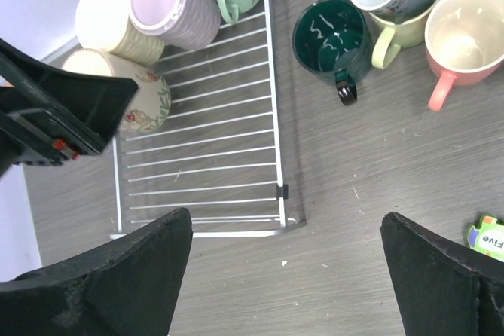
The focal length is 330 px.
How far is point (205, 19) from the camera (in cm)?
44.7
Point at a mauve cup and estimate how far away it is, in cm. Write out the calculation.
Location: (177, 17)
Endpoints: (132, 22), (220, 22)
Apparent size = 220 - 132 = 88 px
Physical size ≈ 11.7 cm
Depth = focal length · physical size / apparent size = 330 · 11.7 / 88 = 43.9 cm
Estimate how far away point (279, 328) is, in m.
0.50
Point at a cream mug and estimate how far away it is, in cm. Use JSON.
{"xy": [474, 21], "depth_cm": 35.4}
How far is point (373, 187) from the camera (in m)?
0.44
